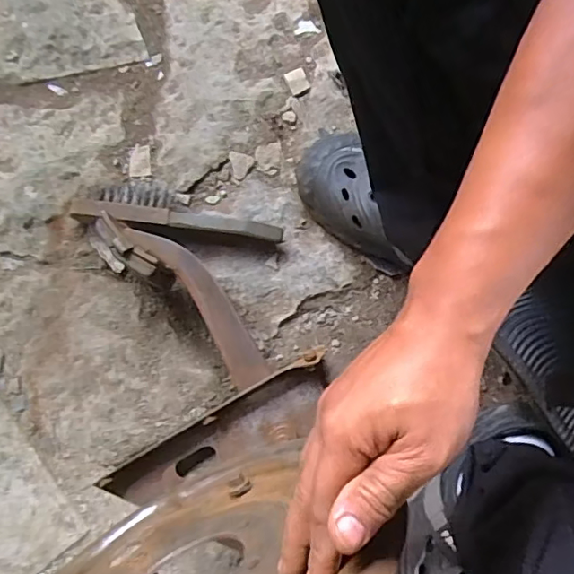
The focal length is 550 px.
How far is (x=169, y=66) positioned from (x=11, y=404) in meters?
0.429

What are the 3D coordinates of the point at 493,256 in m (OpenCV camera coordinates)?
(0.097, -0.015, 0.256)

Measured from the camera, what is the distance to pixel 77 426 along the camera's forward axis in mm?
583

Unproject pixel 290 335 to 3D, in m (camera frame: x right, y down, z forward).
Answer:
(0.003, 0.053, 0.593)

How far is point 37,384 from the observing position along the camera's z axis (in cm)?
59.7

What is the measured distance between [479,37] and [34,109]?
21.75 inches

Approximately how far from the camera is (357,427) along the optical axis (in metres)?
0.256

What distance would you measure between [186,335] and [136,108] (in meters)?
0.284

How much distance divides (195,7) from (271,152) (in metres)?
0.210

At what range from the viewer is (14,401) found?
23.36 inches

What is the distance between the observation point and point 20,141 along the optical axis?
25.63 inches

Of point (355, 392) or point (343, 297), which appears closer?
point (355, 392)

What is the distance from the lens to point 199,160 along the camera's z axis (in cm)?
62.7

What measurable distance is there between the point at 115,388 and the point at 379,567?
1.321ft

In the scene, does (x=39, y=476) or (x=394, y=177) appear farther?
(x=39, y=476)

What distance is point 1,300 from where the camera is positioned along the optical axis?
2.031 feet

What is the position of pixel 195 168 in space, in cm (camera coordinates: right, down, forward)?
(-10.6, -13.6, 62.6)

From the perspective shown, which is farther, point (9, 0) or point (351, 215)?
point (9, 0)

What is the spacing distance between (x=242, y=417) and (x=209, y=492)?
0.073m

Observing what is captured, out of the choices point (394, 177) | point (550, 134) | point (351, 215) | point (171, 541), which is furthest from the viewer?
point (351, 215)

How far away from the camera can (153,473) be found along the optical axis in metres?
0.505

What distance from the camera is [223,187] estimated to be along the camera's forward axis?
24.61 inches

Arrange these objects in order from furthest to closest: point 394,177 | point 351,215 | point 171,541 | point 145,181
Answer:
point 145,181 → point 351,215 → point 394,177 → point 171,541
